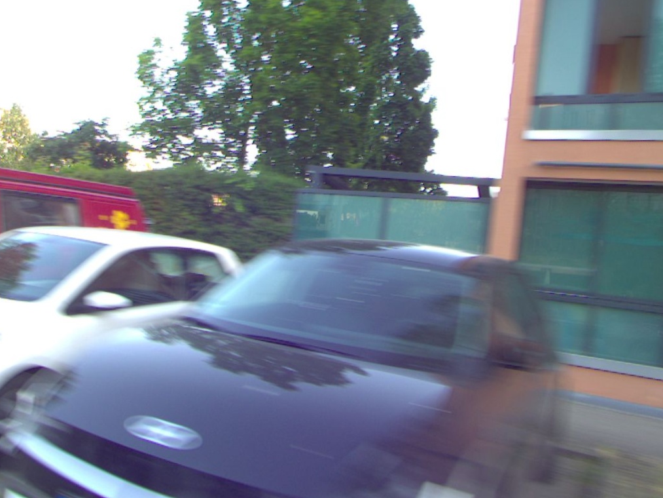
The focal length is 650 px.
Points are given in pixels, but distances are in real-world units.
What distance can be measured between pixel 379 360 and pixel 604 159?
7.08 m

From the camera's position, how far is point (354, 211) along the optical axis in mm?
10484

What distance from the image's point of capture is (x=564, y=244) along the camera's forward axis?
30.8 ft

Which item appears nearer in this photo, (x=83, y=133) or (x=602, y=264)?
(x=602, y=264)

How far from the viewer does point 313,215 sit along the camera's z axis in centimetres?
1082

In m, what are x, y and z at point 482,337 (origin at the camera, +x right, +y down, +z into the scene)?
(0.66, 0.39, 3.04)

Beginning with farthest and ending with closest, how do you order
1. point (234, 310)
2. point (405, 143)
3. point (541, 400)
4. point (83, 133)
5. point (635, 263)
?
point (405, 143), point (83, 133), point (635, 263), point (541, 400), point (234, 310)

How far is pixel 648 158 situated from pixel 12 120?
52837mm

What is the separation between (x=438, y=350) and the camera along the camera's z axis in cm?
305

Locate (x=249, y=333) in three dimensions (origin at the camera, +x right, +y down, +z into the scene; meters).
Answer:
(-0.40, 0.38, 3.02)

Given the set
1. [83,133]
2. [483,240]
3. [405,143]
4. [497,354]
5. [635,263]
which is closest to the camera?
[497,354]

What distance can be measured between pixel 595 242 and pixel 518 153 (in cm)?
152

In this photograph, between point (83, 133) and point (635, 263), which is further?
point (83, 133)

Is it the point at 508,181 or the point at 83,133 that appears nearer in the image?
the point at 508,181

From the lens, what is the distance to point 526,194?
967 centimetres

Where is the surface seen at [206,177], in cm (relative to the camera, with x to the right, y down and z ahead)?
(-226, -124, 1140)

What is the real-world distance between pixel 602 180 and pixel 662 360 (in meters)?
2.32

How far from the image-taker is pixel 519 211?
934 cm

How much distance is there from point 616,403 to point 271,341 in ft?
22.0

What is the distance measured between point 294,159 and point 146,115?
147 inches

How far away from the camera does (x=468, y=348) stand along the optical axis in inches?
129

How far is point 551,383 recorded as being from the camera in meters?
4.24

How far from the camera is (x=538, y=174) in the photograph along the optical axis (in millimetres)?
9236
